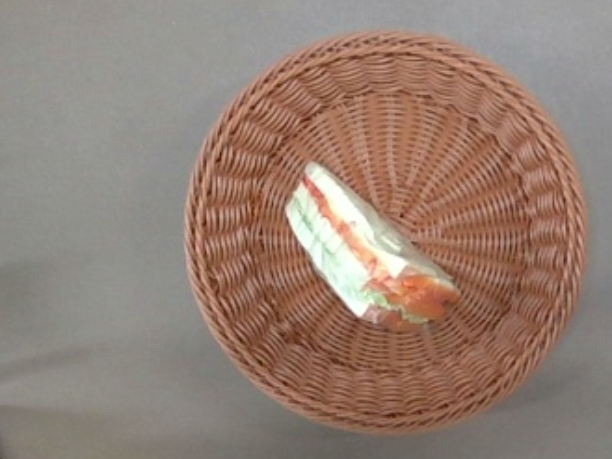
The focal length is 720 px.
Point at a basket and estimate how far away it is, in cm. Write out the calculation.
Pixel: (408, 116)
Edge pixels: (386, 32), (386, 432)
Size in the image = 432 - 32 = 400 px
Physical size ≈ 29.1 cm
Depth = focal length × physical size / size in the image = 720 × 29.1 / 400 = 52.4 cm
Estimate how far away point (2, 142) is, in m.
0.576
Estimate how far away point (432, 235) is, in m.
0.571
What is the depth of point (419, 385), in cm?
57.2
